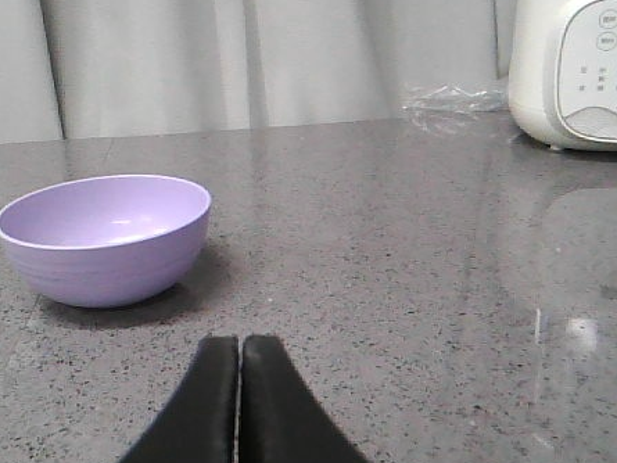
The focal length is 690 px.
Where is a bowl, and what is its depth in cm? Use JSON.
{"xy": [93, 261], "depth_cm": 37.4}
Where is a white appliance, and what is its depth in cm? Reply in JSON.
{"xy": [598, 60], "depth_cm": 61.8}
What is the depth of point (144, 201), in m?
0.489
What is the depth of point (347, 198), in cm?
60.1
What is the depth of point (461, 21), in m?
0.860
